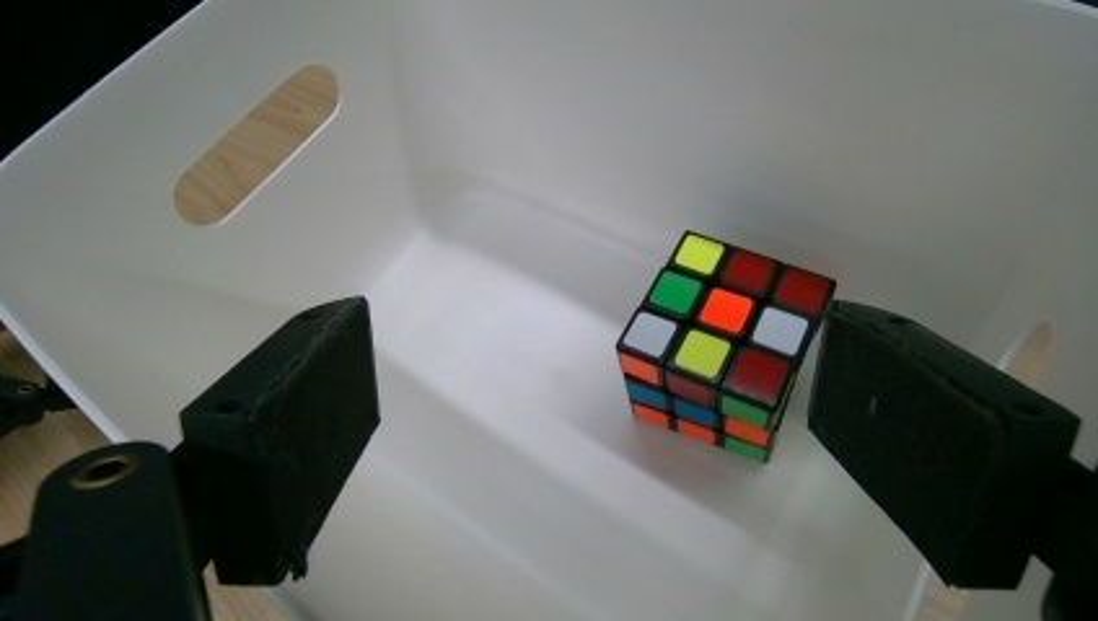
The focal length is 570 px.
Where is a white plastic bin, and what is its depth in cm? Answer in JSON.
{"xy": [858, 135], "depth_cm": 16.9}
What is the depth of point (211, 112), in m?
0.201
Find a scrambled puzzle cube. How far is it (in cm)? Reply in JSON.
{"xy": [721, 327], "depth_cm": 19.0}
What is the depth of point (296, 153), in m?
0.235
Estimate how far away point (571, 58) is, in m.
0.212
